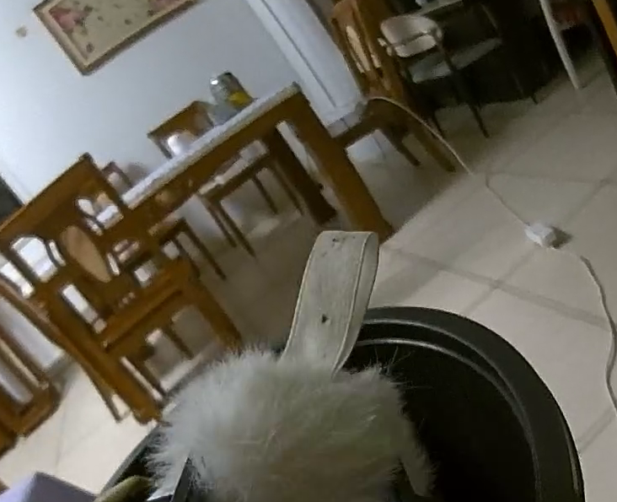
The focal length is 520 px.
- closer to camera (the spot at pixel <521, 163> vs the spot at pixel <254, 462>): spot at pixel <254, 462>
- closer one (the spot at pixel <271, 384>, the spot at pixel <200, 7>): spot at pixel <271, 384>
- depth reading for the spot at pixel <383, 217> (feet): 8.1
- measured depth of the spot at pixel <519, 129> (feet): 8.2
- range to the spot at pixel <508, 315> (feet): 4.6
- est. distance the spot at pixel <200, 7> to the spot at pixel <254, 462> (feet): 12.7
